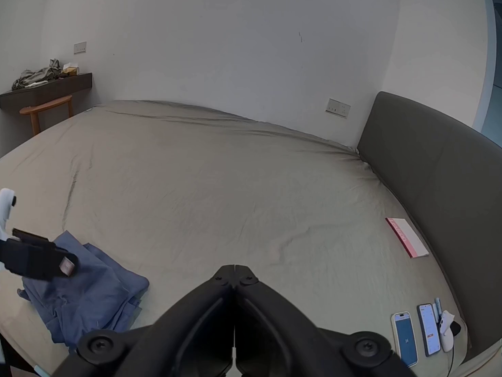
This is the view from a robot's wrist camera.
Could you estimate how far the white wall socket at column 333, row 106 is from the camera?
Somewhere near 1193 millimeters.
